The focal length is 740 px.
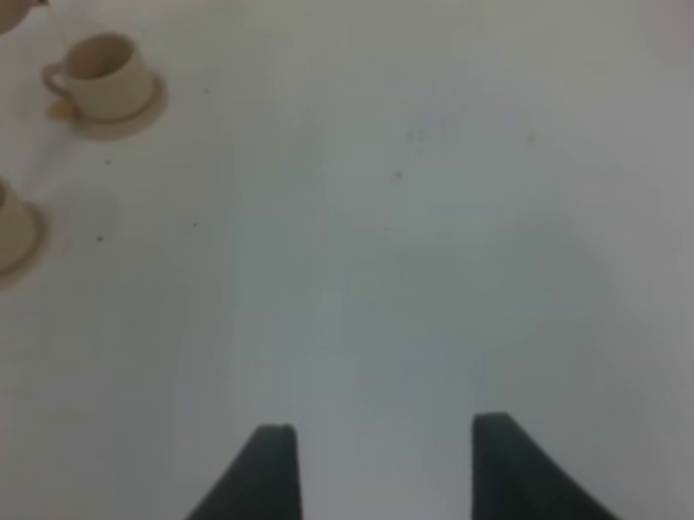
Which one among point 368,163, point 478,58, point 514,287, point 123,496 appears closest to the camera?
point 123,496

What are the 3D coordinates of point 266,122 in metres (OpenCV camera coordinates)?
(-0.053, -0.091, 0.491)

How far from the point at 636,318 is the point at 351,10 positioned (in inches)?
12.50

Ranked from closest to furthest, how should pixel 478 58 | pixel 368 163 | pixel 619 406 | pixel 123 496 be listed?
pixel 123 496 → pixel 619 406 → pixel 368 163 → pixel 478 58

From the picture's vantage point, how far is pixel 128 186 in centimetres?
46.4

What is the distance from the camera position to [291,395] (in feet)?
1.203

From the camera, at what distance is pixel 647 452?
0.106m

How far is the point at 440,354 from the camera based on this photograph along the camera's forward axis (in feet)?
1.227

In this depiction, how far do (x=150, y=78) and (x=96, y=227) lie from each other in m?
0.123

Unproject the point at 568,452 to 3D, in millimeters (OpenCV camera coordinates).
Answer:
(101, 88, 338)

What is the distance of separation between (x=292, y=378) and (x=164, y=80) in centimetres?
26.1

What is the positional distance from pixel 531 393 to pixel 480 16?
0.305 meters

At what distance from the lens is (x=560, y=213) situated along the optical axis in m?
0.424

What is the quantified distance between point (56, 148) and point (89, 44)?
71 millimetres

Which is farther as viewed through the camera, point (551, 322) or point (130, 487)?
point (551, 322)

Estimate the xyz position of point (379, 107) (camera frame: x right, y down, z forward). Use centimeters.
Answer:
(2.2, -10.1, 49.1)

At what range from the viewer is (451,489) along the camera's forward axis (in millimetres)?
332

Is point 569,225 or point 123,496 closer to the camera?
point 123,496

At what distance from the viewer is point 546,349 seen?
14.62 inches

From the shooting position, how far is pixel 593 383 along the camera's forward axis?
35.8 cm

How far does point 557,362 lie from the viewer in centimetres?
36.6

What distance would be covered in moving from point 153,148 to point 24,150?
0.086 m
